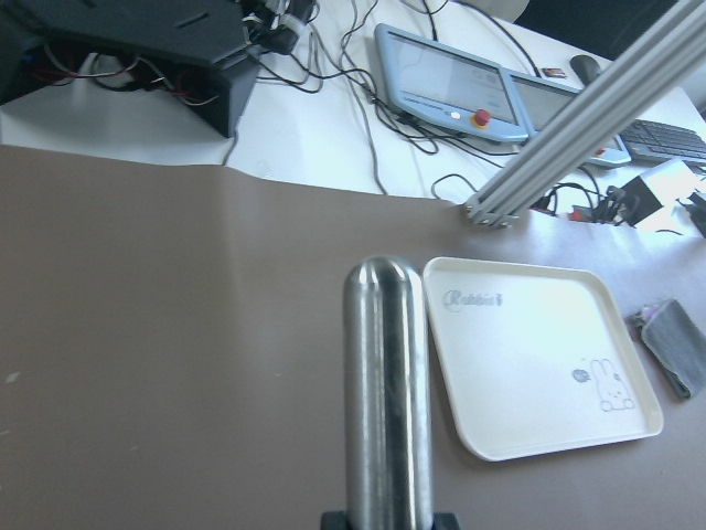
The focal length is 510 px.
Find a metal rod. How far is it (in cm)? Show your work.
Position in the image: (388, 460)
Endpoints: (345, 395), (428, 392)
Size in the image = √((428 - 345)² + (395 - 392)²) = 83 px
Physical size ≈ 2.0 cm
Distance from the camera = focal length × physical size / size in the image = 510 × 2.0 / 83 = 12.3 cm
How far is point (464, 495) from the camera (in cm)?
45.9
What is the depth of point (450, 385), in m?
0.505
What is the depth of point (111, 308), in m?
0.404
